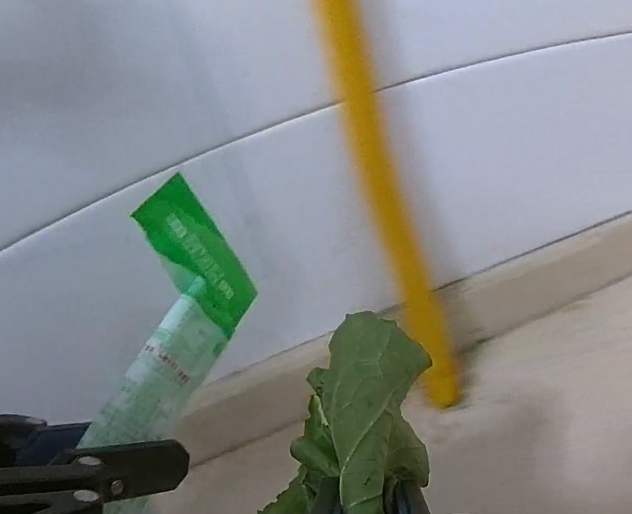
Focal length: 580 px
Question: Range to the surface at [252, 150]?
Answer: About 28.2 centimetres.

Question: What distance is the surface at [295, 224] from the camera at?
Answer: About 30.6 centimetres.

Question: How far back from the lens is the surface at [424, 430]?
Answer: About 31.2 centimetres.

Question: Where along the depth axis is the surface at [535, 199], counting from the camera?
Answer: About 33.4 centimetres.

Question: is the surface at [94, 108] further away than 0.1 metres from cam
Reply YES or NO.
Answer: YES.

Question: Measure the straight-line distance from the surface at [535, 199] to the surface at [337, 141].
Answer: About 12.9 centimetres.

